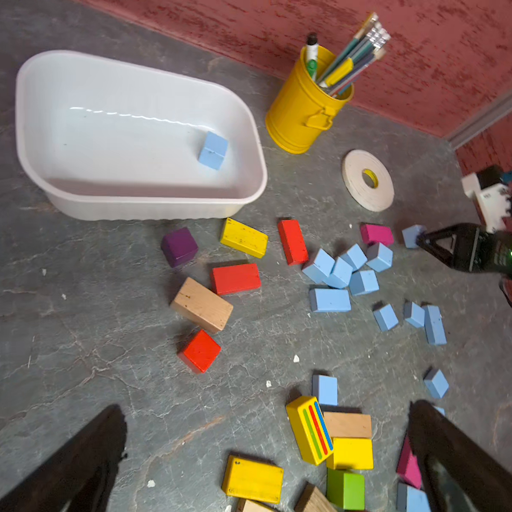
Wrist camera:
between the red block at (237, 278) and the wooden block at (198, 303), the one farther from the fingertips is the red block.
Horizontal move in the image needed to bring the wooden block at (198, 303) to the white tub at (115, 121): left.
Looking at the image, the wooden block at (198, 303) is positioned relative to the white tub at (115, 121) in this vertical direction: down.
